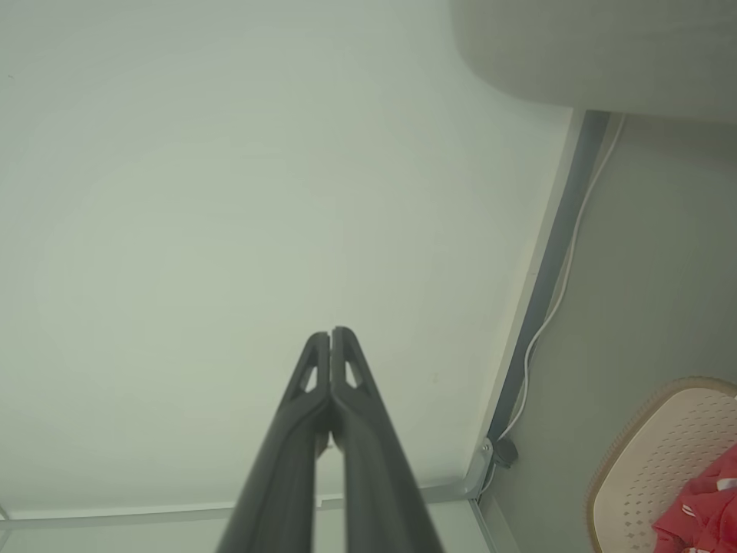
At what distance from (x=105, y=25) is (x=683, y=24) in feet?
1.806

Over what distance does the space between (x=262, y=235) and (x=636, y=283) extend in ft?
1.839

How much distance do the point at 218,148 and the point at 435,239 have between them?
0.369 m

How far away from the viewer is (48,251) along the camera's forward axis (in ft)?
1.693

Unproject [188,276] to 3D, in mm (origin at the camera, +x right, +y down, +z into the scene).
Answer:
(-287, 1, 574)

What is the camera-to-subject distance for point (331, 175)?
561 millimetres

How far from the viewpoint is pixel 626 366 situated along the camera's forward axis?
600mm

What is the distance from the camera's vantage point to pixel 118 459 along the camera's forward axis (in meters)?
0.717

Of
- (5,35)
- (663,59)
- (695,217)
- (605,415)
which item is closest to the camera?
(663,59)

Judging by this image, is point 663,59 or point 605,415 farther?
point 605,415

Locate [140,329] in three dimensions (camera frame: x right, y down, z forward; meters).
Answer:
(-0.385, 0.089, 0.596)

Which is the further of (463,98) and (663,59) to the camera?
(463,98)

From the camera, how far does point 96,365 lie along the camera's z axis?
61.7 cm

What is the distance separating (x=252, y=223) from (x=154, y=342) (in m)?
0.276

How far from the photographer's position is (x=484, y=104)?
0.578 metres

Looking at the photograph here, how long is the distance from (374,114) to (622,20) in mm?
370

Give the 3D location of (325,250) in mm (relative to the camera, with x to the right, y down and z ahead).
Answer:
(-71, -41, 610)

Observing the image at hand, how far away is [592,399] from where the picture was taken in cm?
66.0

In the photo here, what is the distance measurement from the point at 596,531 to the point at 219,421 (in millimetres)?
613

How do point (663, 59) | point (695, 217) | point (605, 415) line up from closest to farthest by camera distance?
1. point (663, 59)
2. point (695, 217)
3. point (605, 415)

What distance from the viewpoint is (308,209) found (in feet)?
1.884

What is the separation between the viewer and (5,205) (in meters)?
0.471
